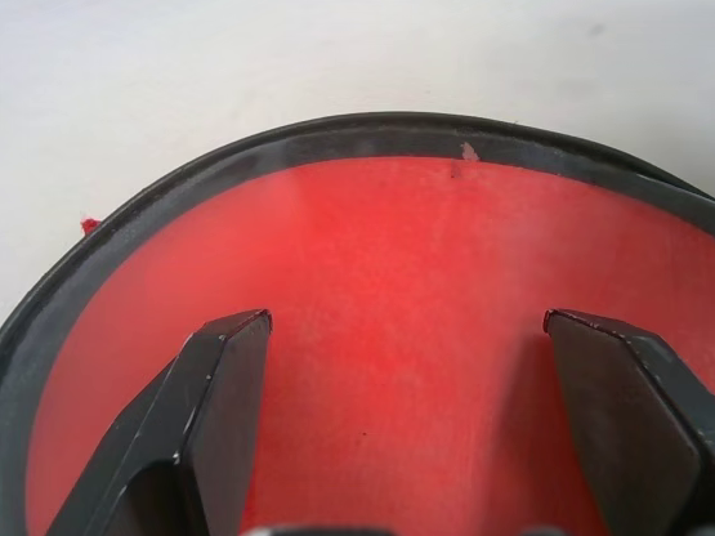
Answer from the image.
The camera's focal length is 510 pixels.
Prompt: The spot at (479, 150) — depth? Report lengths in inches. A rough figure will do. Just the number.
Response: 6

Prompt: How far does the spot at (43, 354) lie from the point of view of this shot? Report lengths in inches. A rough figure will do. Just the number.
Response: 4

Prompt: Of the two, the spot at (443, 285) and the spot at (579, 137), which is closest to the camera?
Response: spot at (443, 285)

